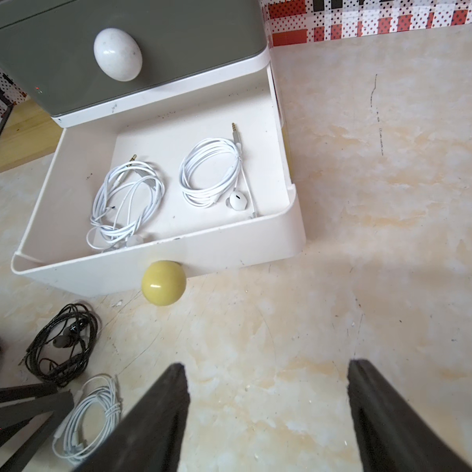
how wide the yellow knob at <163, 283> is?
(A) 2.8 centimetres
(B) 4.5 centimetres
(A)
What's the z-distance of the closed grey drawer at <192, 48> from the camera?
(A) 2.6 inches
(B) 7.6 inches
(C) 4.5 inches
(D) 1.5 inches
(B)
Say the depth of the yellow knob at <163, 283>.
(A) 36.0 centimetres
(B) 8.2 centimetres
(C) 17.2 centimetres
(C)
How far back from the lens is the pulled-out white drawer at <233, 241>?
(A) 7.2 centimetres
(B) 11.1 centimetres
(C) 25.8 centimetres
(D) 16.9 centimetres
(D)
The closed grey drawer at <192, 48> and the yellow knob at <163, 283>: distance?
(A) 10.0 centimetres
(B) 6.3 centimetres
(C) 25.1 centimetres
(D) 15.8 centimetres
(D)
